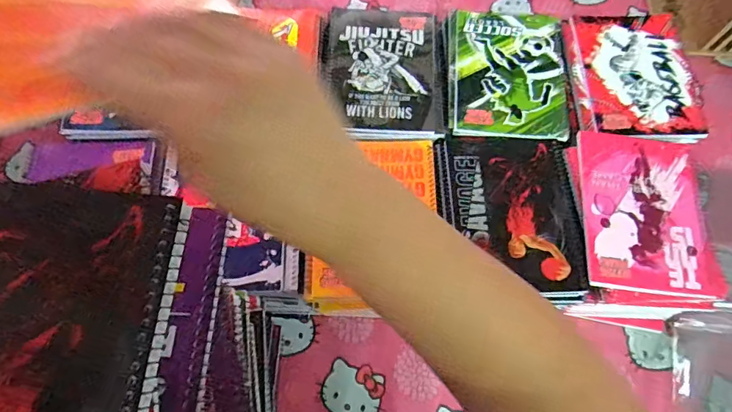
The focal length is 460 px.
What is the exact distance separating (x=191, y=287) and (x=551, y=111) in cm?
50.6

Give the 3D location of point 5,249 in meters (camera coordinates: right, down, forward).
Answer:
(-0.179, 0.022, 0.233)

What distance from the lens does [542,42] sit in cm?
64.3

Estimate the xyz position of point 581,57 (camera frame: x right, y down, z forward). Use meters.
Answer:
(0.297, -0.205, 0.635)

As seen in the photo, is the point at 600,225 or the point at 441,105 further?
the point at 441,105

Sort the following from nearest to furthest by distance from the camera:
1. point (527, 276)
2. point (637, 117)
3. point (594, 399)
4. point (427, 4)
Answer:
point (594, 399) → point (527, 276) → point (637, 117) → point (427, 4)

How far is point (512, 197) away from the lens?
0.568 metres

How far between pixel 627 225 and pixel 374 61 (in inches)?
15.05

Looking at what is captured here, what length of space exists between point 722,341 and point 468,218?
1.341 feet

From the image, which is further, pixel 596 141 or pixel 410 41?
pixel 410 41

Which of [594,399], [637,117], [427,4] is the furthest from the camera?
[427,4]

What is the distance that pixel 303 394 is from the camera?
0.622 meters

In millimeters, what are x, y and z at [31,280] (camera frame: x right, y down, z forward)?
(-163, 36, 229)

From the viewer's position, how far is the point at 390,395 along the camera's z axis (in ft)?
2.039

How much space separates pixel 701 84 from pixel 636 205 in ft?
1.190

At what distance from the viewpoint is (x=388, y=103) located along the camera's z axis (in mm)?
611

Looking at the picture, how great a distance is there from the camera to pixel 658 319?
2.053ft

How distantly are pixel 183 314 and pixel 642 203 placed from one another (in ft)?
1.743

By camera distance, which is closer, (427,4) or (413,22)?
(413,22)

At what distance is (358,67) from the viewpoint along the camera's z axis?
0.628 meters

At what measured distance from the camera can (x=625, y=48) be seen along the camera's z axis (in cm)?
63.8

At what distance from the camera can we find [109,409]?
21.2 cm

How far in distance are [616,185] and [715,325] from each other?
10.23 inches
